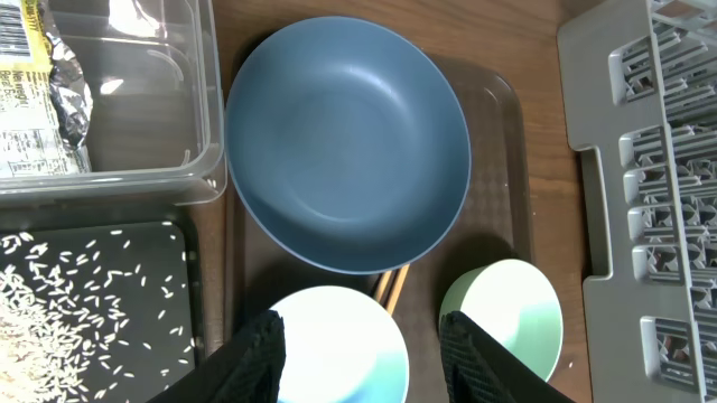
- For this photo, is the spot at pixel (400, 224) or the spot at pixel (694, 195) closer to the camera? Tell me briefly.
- I'd say the spot at pixel (400, 224).
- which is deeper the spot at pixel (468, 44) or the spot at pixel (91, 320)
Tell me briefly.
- I think the spot at pixel (468, 44).
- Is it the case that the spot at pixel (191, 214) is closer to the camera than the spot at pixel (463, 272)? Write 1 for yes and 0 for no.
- 1
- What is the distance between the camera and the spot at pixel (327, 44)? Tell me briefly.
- Depth: 12 in.
